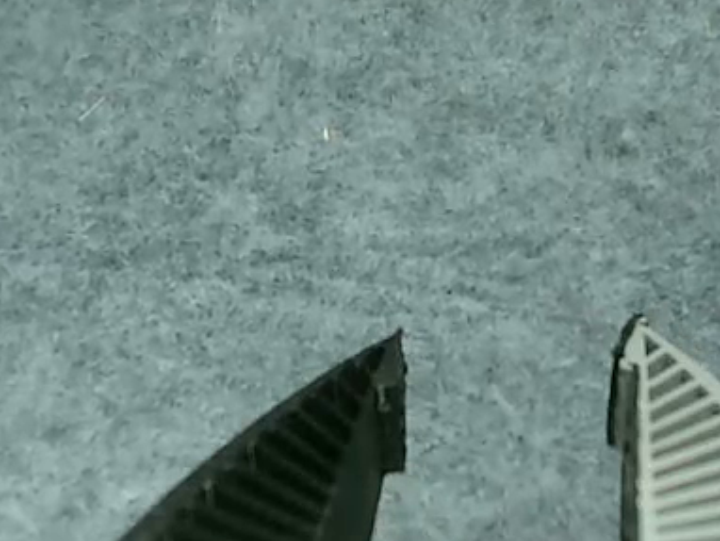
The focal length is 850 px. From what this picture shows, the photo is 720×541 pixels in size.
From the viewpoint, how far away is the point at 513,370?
0.151 meters

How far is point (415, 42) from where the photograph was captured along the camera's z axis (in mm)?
156

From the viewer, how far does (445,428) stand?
152mm

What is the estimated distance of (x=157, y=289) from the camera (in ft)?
0.520

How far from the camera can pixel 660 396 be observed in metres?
0.106

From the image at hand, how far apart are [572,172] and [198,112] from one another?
6.9cm

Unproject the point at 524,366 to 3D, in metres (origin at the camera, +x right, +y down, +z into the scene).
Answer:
(0.029, 0.017, 0.151)

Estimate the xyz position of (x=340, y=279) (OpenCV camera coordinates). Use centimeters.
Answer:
(-0.4, 0.2, 15.5)

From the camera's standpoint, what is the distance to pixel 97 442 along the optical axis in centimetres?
15.8

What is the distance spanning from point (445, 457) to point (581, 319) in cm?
3.4

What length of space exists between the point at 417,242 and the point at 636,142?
44mm

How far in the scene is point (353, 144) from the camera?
15.6 cm

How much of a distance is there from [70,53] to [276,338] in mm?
65

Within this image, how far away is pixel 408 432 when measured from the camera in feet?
0.499

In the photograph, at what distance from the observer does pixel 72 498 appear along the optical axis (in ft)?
0.519

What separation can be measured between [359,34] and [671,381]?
86 millimetres

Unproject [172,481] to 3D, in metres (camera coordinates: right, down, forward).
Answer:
(-0.033, 0.037, 0.157)

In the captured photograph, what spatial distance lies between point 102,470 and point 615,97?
4.47 inches
